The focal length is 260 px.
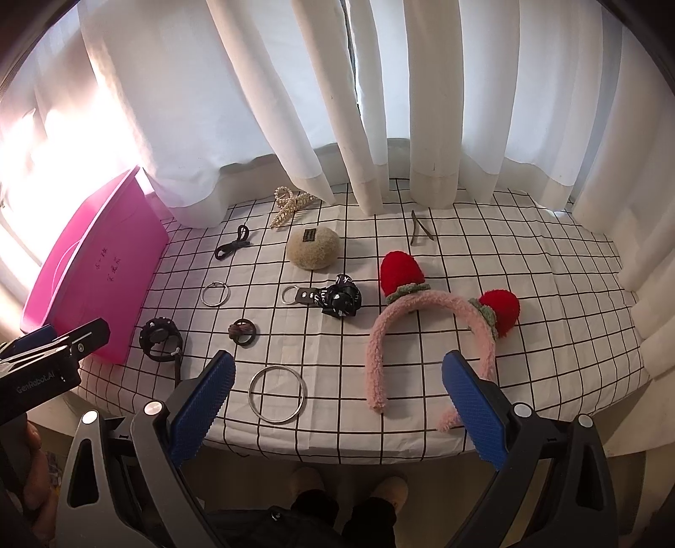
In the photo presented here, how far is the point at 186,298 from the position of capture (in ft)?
1.25

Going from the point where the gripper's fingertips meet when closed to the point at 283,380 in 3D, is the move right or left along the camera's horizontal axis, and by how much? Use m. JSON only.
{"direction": "left", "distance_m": 0.068}

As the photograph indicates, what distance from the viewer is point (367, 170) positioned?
34.2cm

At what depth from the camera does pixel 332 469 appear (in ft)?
2.69

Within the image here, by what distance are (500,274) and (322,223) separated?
0.29m

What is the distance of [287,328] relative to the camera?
0.33 meters

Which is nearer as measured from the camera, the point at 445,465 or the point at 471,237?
the point at 471,237

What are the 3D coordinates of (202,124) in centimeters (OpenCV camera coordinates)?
(-24.5, -29.0, 34.8)

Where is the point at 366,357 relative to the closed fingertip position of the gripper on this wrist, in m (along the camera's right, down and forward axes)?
(0.028, 0.040, 0.146)

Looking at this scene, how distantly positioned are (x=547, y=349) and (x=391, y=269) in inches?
9.57

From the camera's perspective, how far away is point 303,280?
0.36 metres

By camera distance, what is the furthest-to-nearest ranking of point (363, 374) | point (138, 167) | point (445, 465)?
point (445, 465) → point (138, 167) → point (363, 374)

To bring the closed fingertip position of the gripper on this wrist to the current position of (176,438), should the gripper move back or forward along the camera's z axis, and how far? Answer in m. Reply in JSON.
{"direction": "back", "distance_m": 0.071}

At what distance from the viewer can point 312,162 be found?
0.36 m

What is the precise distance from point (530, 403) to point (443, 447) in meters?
0.12

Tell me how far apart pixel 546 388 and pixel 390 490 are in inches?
29.80

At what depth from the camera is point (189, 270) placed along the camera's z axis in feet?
1.35

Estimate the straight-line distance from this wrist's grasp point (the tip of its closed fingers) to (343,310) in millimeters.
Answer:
173

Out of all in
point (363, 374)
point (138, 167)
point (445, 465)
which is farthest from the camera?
point (445, 465)

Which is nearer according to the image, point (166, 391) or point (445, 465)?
point (166, 391)

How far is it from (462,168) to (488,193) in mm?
68

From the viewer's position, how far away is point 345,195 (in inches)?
17.82

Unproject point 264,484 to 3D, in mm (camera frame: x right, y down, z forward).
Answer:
(-302, 799, 796)

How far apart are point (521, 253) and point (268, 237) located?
1.377 feet

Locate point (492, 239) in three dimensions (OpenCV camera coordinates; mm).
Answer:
(244, -77, 359)

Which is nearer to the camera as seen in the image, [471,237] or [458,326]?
[458,326]

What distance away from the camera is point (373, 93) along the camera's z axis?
28.1 cm
